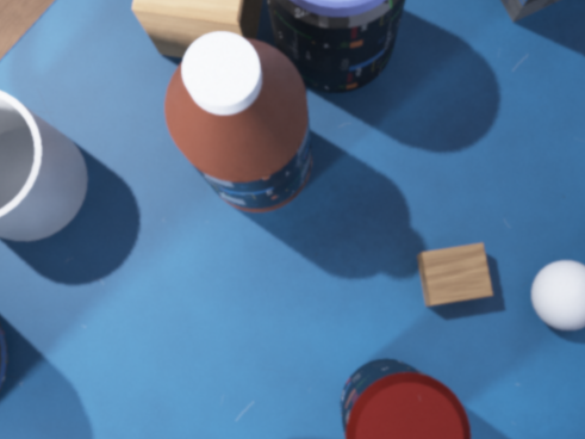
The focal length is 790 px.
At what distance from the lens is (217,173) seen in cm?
35.8

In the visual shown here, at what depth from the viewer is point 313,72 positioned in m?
0.45

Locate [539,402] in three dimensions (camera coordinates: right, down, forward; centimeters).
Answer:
(14.5, 10.7, 45.6)

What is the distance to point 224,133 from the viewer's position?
0.34m

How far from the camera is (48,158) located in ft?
1.37

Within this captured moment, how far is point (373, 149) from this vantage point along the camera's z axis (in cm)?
48.0

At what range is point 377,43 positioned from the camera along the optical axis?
16.16 inches

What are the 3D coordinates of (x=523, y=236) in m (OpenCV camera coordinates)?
(0.140, 0.011, 0.469)

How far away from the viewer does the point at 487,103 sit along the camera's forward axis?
48.0 centimetres

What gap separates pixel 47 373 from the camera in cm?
47.1

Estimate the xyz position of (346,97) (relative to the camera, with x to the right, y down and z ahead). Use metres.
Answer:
(0.033, -0.076, 0.485)

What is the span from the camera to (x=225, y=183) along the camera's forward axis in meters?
0.38
